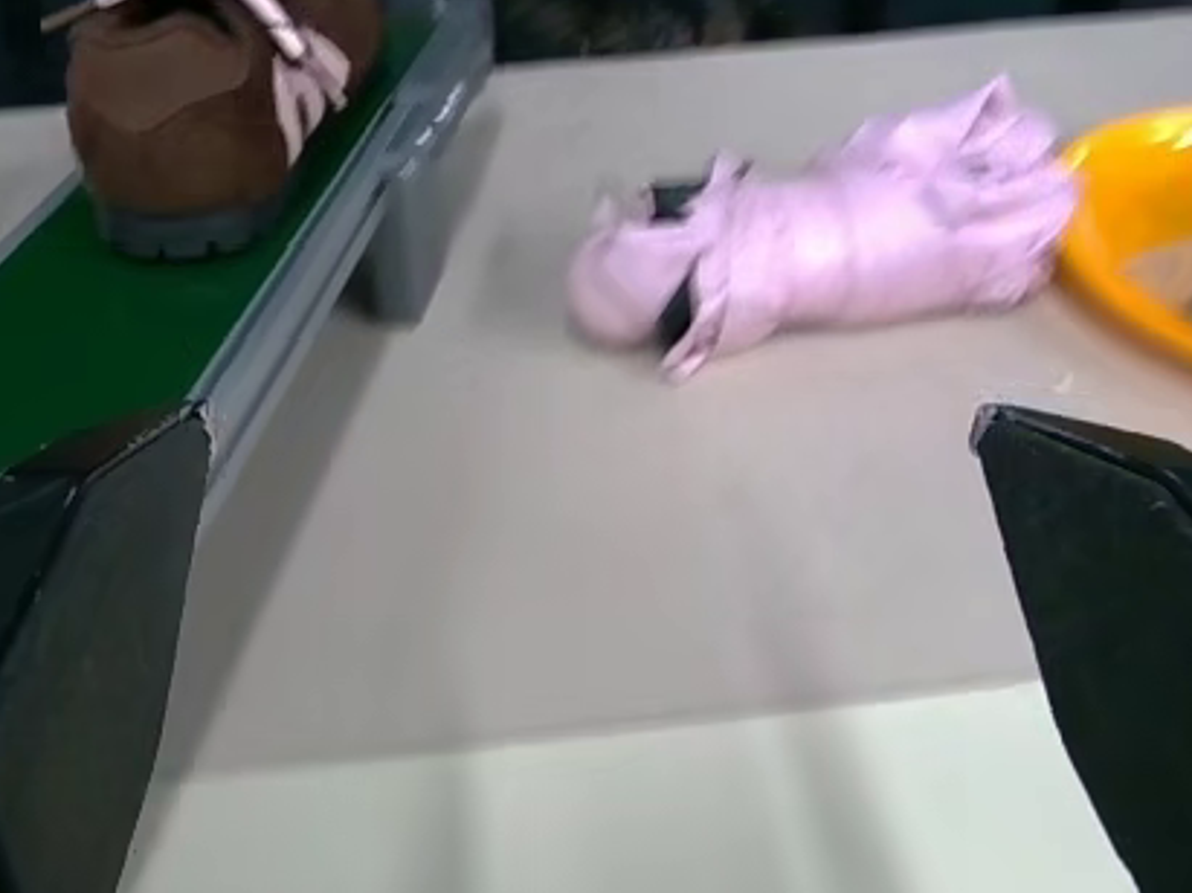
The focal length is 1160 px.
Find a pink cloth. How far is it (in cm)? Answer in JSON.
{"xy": [941, 210], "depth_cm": 35.8}
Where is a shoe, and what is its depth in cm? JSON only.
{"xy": [224, 39], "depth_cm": 30.0}
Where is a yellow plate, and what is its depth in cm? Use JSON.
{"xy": [1164, 169], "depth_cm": 42.1}
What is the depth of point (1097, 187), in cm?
41.1
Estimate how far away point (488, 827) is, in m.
0.244
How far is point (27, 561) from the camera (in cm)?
6.9
